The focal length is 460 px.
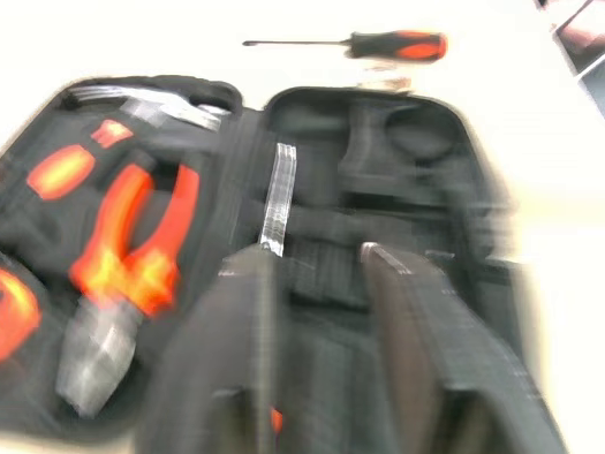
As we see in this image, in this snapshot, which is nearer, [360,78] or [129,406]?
[129,406]

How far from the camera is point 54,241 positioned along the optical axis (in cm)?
22.0

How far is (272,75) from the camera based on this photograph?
1.144 ft

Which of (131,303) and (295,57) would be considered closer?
(131,303)

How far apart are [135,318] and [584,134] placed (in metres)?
0.325

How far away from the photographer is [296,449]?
168 millimetres

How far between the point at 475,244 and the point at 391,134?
0.316ft

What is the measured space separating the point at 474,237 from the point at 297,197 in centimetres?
9.5

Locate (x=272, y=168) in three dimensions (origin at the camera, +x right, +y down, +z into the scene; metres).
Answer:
(-0.018, -0.034, 0.271)

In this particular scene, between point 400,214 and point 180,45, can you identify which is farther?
point 180,45

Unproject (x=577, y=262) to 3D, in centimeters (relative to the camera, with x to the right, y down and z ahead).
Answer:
(15.0, 1.9, 25.2)

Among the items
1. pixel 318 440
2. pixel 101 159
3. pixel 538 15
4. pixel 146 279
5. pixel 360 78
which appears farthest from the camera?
pixel 538 15

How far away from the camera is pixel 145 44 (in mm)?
372

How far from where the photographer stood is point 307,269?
222 millimetres

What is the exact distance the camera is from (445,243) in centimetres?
25.0

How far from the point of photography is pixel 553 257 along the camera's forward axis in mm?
254

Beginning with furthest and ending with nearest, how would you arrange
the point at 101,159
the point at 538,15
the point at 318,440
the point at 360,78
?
the point at 538,15
the point at 360,78
the point at 101,159
the point at 318,440

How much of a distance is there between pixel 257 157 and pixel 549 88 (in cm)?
25.6

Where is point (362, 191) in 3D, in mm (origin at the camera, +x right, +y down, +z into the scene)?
(33, -20, 258)

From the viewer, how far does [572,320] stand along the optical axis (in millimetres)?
228

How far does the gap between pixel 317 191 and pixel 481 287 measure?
100mm

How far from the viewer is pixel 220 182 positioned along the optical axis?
0.815 ft
